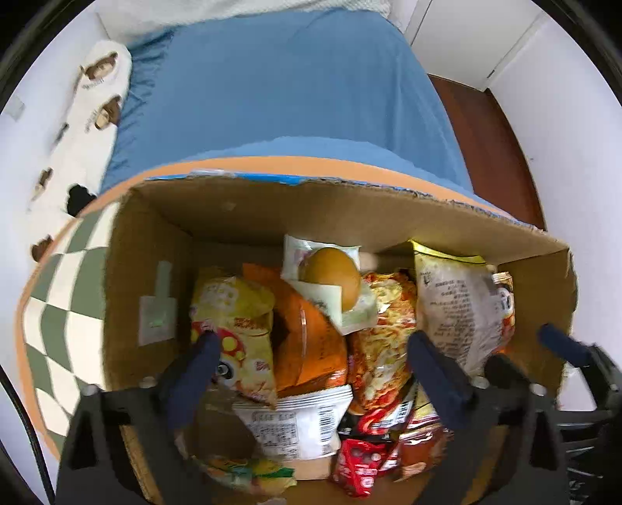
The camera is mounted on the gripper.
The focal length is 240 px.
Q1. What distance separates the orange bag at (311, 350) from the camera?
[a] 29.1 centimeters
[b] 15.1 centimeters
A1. b

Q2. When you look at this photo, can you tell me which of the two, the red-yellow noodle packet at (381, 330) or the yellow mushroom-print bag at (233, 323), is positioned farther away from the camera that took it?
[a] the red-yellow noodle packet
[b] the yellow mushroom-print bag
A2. a

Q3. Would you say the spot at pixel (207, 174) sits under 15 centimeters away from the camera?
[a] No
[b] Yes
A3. b

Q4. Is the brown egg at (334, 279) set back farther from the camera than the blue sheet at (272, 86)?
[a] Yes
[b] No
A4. b

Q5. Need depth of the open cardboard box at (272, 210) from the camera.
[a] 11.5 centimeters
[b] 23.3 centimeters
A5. a

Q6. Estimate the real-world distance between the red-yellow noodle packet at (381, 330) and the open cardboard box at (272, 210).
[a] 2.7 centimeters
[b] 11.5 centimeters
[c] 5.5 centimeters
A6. b

